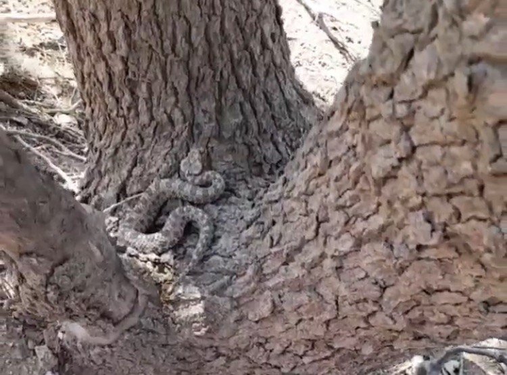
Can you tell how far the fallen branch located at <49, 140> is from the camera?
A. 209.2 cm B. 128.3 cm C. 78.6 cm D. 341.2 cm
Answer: A. 209.2 cm
